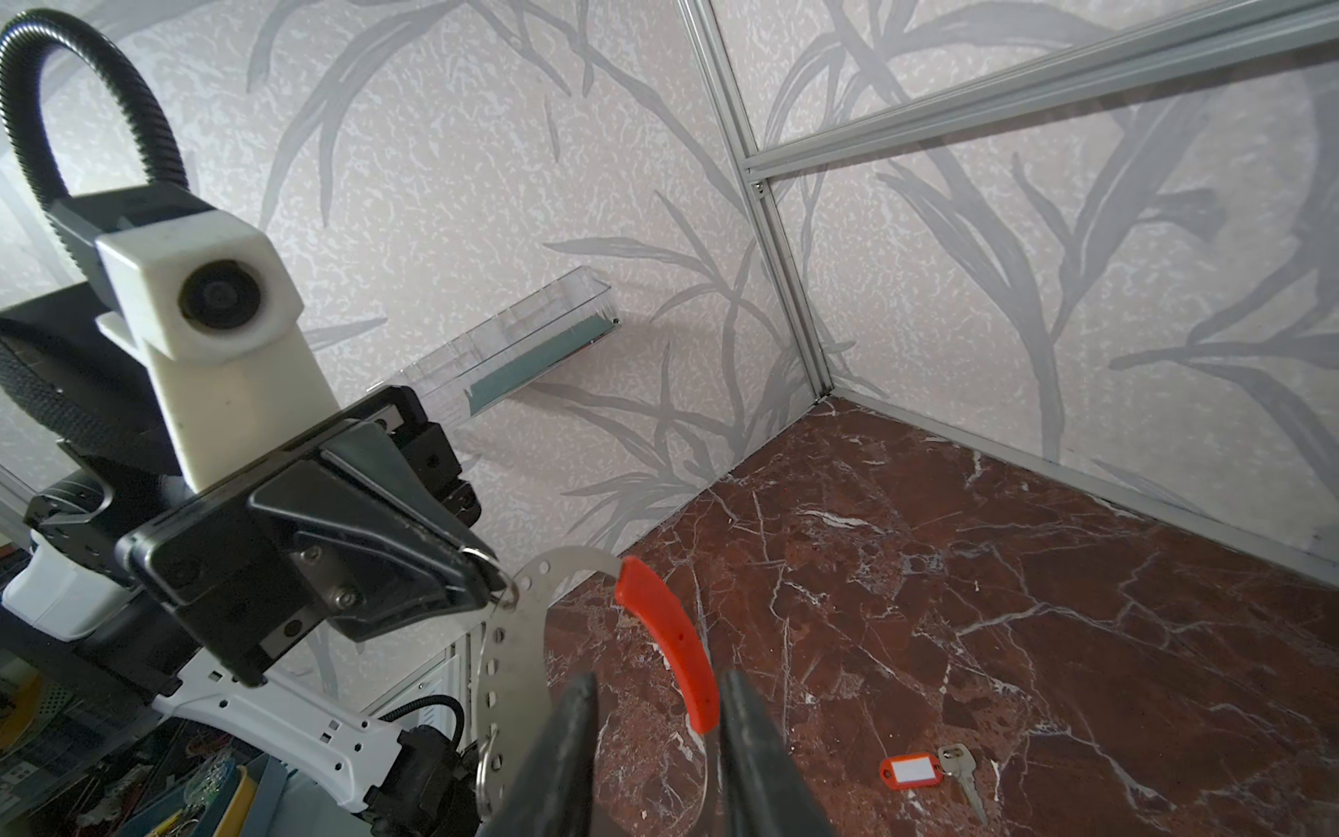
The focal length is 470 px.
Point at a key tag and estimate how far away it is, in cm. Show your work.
Position in the image: (914, 769)
Endpoints: (880, 775), (941, 768)
Span in the image = √((941 − 880)² + (775 − 768)²) = 61 px
Physical span ≈ 4.9 cm
Depth = focal length × physical span ÷ span in the image = 470 × 4.9 ÷ 61 = 37.8 cm
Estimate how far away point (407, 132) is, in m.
0.59
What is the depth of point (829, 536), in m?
0.62
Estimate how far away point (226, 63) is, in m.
0.52
